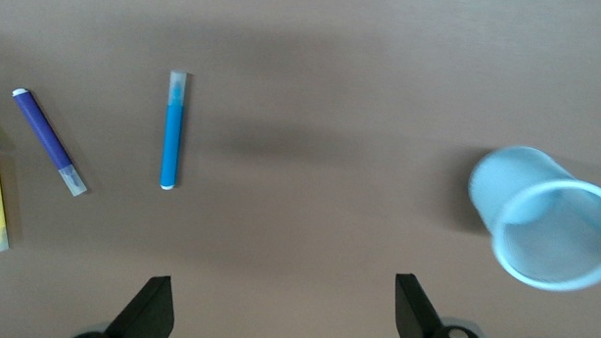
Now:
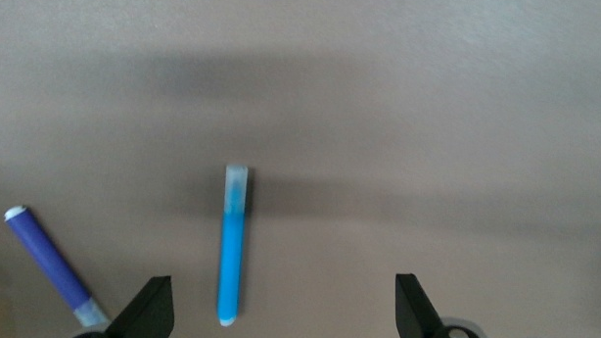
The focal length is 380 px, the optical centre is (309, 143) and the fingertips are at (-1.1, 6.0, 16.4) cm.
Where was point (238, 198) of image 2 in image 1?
[178, 94]
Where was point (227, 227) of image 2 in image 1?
[169, 116]
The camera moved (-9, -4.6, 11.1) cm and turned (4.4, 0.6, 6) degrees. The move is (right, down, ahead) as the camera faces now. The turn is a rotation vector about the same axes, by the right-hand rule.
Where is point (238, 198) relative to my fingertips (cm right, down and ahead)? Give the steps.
Match in image 1: (178, 94)
Lens distortion: small
Without the rotation = (178, 94) rotated by (-4.4, -0.6, -6) degrees = (171, 137)
Shift in x = 171 - 238 = -67 px
Pixels from centre = 171 - 309 = -138 px
Depth = (focal length · move right - pixels from centre · move ahead) / shift = (380 · (-9) - (-138) · 11.1) / (-67) = (-3420 - (-1531.8)) / (-67) = -1888.2 / (-67) = 28.2 cm
Right of the camera = (x - centre x) · depth / focal length = (238 - 309) · 28.2 / 380 = -5.3 cm
Down from the camera = (y - centre y) · depth / focal length = (198 - 143) · 28.2 / 380 = 4.1 cm
Offset = (right, down, depth) - fingertips = (-5.3, 4.1, 28.2) - (-1.1, 6.0, 16.4) = (-4.2, -1.9, 11.8) cm
Between the fingers? no
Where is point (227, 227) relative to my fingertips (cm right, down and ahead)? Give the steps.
Match in image 1: (169, 116)
Lens distortion: small
Without the rotation = (169, 116) rotated by (-4.4, -0.6, -6) degrees = (164, 160)
Shift in y = 160 - 227 = -67 px
Pixels from centre = 160 - 143 = 17 px
Depth = (focal length · move down - pixels from centre · move ahead) / shift = (380 · (-4.6) - 17 · 11.1) / (-67) = (-1748 - 188.7) / (-67) = -1936.7 / (-67) = 28.9 cm
Right of the camera = (x - centre x) · depth / focal length = (227 - 309) · 28.9 / 380 = -6.2 cm
Down from the camera = (y - centre y) · depth / focal length = (227 - 143) · 28.9 / 380 = 6.4 cm
Offset = (right, down, depth) - fingertips = (-6.2, 6.4, 28.9) - (-1.1, 6.0, 16.4) = (-5.1, 0.4, 12.5) cm
Between the fingers? no
